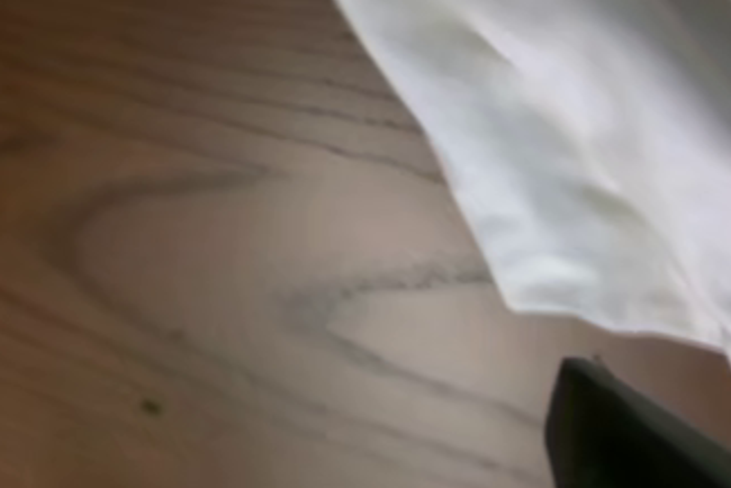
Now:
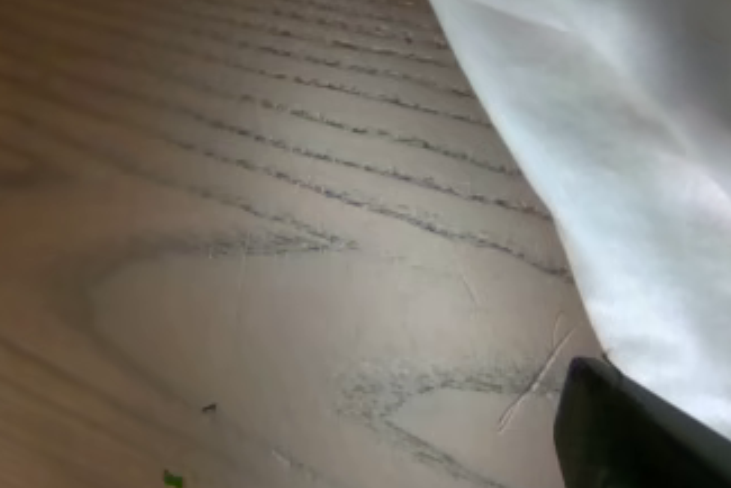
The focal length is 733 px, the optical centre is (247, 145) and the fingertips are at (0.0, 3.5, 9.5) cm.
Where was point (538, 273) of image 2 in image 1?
[422, 180]
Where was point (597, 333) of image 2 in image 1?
[464, 219]
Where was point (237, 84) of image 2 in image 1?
[181, 46]
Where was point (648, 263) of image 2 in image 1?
[489, 152]
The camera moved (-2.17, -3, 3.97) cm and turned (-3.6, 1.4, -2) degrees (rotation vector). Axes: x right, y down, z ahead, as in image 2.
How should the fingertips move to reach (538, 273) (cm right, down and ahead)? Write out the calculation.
In image 1: (422, 180)
Lens distortion: small
With the camera's turn undone = (422, 180) rotated by (3.6, -1.4, 2) degrees = (402, 140)
Parallax in x = 402 - 538 = -136 px
Pixels from centre = 402 - 247 = 155 px
Depth = (focal length * move right - pixels from centre * move ahead) / parallax = (733 * (-2.17) - 155 * 3.97) / (-136) = (-1590.61 - 615.35) / (-136) = -2205.96 / (-136) = 16.2 cm
Right of the camera = (x - centre x) * depth / focal length = (538 - 247) * 16.2 / 733 = 6.4 cm
Down from the camera = (y - centre y) * depth / focal length = (273 - 145) * 16.2 / 733 = 2.8 cm
From the fingertips = (right, down, depth) - fingertips = (6.4, 2.8, 16.2) - (0.0, 3.5, 9.5) = (6.4, -0.7, 6.7) cm
Between the fingers? no
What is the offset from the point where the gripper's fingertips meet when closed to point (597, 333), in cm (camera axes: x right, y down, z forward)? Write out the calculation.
In image 1: (464, 219)
Lens distortion: small
With the camera's turn undone = (464, 219) rotated by (3.6, -1.4, 2) degrees = (442, 179)
Parallax in x = 442 - 597 = -155 px
Pixels from centre = 442 - 247 = 195 px
Depth = (focal length * move right - pixels from centre * move ahead) / parallax = (733 * (-2.17) - 195 * 3.97) / (-155) = (-1590.61 - 774.15) / (-155) = -2364.76 / (-155) = 15.3 cm
Right of the camera = (x - centre x) * depth / focal length = (597 - 247) * 15.3 / 733 = 7.3 cm
Down from the camera = (y - centre y) * depth / focal length = (333 - 145) * 15.3 / 733 = 3.9 cm
From the fingertips = (right, down, depth) - fingertips = (7.3, 3.9, 15.3) - (0.0, 3.5, 9.5) = (7.3, 0.4, 5.8) cm
Between the fingers? no
